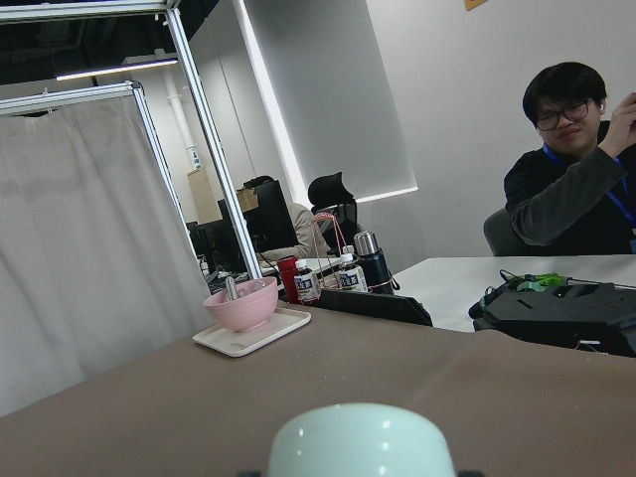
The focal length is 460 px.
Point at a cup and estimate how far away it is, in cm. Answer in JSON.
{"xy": [352, 439], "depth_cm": 13.1}
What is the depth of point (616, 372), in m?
0.537
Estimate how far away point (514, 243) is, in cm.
149.9
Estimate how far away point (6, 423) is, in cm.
103.0
